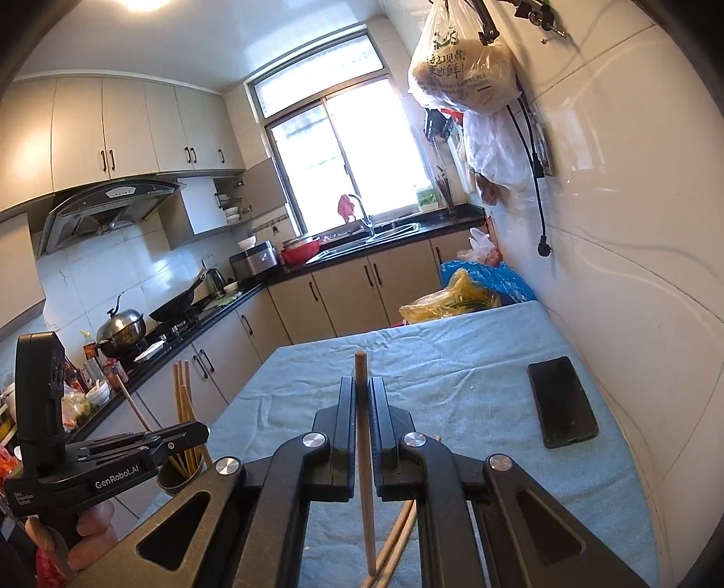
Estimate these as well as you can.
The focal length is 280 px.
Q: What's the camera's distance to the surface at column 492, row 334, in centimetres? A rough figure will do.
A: Approximately 51 centimetres.
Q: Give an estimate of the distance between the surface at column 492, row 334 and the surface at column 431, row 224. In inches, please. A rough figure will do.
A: Approximately 49 inches.
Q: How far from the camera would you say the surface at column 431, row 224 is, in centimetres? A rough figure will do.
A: Approximately 159 centimetres.
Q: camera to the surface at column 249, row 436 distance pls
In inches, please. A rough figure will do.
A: Approximately 18 inches.
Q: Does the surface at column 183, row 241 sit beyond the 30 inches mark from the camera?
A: Yes.
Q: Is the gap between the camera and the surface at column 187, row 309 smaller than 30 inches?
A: No.
